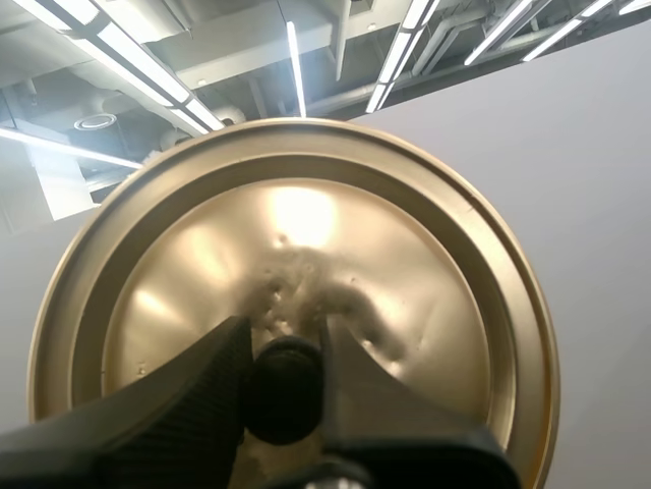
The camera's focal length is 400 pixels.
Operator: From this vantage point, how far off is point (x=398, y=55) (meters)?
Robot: 3.56m
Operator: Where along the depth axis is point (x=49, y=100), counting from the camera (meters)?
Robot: 3.07m
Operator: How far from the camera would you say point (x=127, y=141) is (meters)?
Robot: 3.95m
